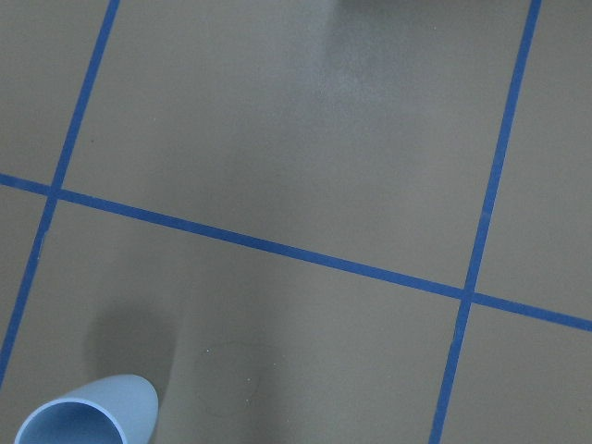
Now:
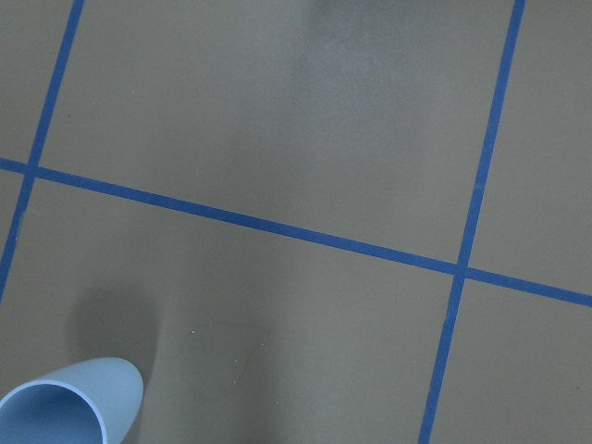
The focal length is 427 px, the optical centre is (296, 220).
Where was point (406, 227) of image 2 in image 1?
[415, 252]
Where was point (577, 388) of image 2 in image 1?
[579, 411]
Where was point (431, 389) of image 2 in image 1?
[437, 411]
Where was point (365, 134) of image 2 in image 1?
[376, 162]
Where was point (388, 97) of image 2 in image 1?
[398, 127]
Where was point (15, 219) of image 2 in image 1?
[37, 239]
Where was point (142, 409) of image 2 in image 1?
[157, 426]
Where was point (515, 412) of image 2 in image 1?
[519, 434]
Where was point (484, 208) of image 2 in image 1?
[490, 235]
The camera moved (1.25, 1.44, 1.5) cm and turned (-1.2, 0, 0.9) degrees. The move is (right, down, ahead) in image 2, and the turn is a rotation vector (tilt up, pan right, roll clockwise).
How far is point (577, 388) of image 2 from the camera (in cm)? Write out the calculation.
Same point in image 1: (579, 411)
Lens distortion: small
Without the rotation = (579, 411) rotated by (1.2, 0, -0.9) degrees = (579, 396)
Disparity in y = 396 - 388 = 8 px, too small to triangulate
Estimated depth: about 38.4 cm
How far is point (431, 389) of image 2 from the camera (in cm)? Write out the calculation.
Same point in image 1: (437, 411)
Lens distortion: small
Without the rotation = (437, 411) rotated by (1.2, 0, -0.9) degrees = (439, 398)
Disparity in y = 398 - 389 = 9 px, too small to triangulate
Estimated depth: about 38.4 cm
